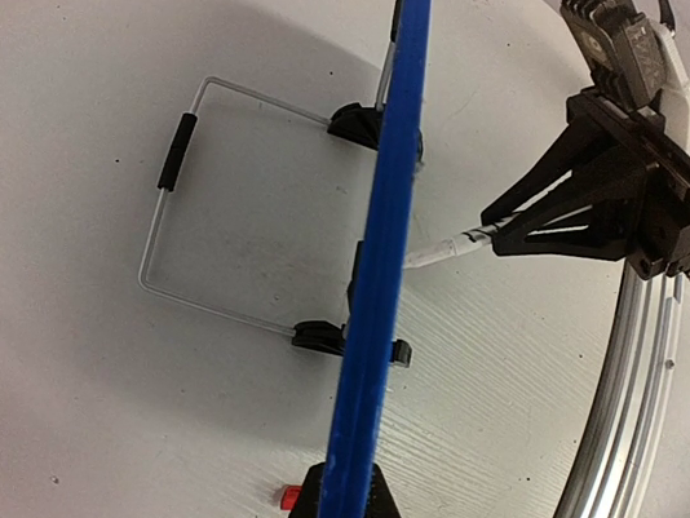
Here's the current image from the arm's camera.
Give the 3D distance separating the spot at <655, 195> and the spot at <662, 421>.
32 centimeters.
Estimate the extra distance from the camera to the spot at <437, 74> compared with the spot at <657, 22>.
25 centimeters.
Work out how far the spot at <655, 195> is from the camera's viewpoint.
18 centimeters.
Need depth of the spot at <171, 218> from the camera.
25 centimeters.
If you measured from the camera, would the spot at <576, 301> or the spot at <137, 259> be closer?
The spot at <137, 259>.
